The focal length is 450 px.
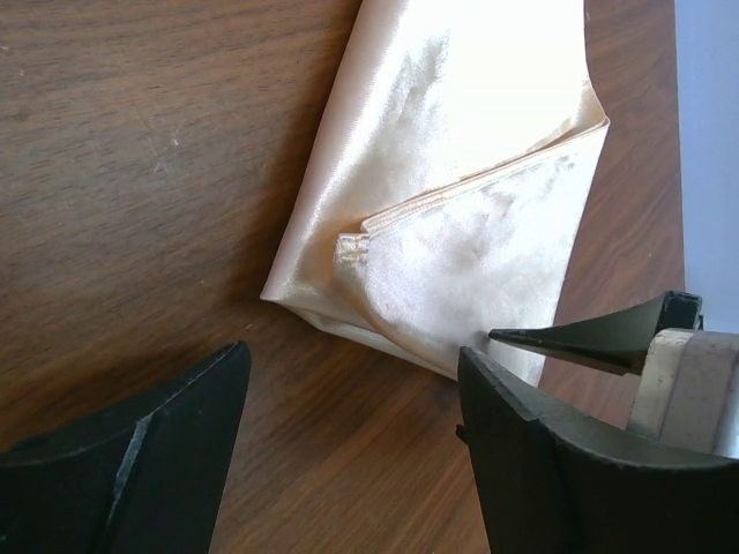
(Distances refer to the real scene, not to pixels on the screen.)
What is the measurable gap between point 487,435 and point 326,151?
0.371 feet

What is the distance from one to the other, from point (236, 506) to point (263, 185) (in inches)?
4.97

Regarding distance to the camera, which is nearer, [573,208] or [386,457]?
[386,457]

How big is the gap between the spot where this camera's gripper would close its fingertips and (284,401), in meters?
0.056

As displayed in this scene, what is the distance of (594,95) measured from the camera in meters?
0.355

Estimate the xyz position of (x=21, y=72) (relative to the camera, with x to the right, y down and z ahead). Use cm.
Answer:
(-9.7, -5.7, 12.1)

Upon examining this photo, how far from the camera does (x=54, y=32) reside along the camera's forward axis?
0.411ft

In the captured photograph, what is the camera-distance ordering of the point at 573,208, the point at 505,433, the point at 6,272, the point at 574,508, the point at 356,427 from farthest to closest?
the point at 573,208 → the point at 356,427 → the point at 6,272 → the point at 505,433 → the point at 574,508

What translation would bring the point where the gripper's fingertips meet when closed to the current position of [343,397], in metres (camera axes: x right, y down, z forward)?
(-0.008, 0.030, 0.062)

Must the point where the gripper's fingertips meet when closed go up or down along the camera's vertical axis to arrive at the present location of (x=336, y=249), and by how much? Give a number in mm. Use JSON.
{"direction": "up", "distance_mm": 35}

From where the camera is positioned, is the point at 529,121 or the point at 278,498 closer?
the point at 278,498

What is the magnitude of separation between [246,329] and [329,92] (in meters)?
0.105

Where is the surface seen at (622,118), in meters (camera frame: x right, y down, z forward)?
(0.238, -0.158, 0.432)

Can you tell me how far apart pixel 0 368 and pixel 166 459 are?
0.071 meters

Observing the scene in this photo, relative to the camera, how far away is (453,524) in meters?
0.281

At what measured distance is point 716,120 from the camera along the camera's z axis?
23.13 inches

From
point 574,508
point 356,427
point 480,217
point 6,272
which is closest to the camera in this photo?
point 574,508

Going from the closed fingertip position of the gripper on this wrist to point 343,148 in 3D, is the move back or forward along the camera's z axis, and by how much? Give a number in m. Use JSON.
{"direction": "forward", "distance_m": 0.022}

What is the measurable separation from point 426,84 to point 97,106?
15.0 centimetres

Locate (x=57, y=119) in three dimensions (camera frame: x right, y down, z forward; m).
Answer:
(-0.091, -0.046, 0.127)

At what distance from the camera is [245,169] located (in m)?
0.168

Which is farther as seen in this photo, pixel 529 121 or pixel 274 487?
pixel 529 121

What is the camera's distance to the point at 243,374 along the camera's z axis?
0.142 meters

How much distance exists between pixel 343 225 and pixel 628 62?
41.0cm

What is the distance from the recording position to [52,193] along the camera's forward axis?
128 millimetres

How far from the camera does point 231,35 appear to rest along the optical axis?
0.160 meters

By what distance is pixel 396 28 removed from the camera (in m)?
0.184
